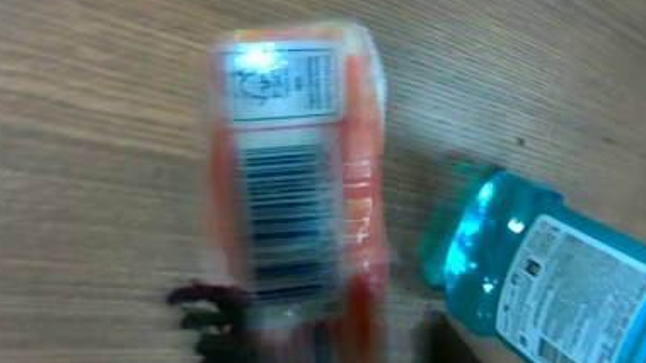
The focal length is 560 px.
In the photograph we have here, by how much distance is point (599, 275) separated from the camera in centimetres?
20.7

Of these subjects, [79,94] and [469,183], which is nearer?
[79,94]

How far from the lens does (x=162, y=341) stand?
0.734 ft

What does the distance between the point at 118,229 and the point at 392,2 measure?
0.135 metres

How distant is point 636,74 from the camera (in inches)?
11.64

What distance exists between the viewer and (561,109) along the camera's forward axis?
27.9cm

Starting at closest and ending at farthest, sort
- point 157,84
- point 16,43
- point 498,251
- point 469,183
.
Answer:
1. point 16,43
2. point 157,84
3. point 498,251
4. point 469,183

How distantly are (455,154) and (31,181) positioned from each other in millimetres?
174

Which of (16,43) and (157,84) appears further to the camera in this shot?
(157,84)

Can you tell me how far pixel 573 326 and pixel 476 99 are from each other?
4.13 inches

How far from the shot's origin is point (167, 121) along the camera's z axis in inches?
7.66

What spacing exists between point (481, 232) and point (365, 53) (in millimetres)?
102

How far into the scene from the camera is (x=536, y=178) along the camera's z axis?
28.8cm

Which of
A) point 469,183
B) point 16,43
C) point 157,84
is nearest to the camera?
point 16,43

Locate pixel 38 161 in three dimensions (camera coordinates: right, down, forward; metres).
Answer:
(-0.092, -0.007, 0.181)

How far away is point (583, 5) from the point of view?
10.29 inches

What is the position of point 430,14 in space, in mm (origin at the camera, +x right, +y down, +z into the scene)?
(45, -70, 226)

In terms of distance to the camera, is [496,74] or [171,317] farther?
[496,74]

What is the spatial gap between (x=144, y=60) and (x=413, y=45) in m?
0.108

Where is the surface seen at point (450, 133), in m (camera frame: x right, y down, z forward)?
(0.059, -0.022, 0.252)

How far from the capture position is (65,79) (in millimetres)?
176

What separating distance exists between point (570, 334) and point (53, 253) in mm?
191

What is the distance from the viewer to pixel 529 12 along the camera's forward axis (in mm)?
248
